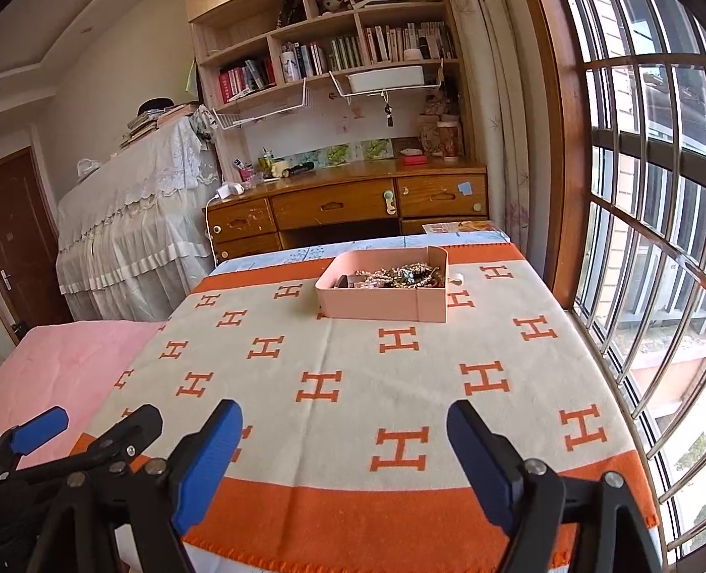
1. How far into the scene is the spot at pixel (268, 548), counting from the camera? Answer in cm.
16.2 centimetres
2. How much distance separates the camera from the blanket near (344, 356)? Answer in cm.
35.2 centimetres
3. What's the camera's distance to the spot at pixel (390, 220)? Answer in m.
1.172 metres
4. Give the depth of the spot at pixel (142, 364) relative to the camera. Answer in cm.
39.9 centimetres
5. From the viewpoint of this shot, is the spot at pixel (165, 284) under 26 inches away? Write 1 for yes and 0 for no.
0
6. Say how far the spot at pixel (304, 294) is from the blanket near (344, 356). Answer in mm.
176 millimetres
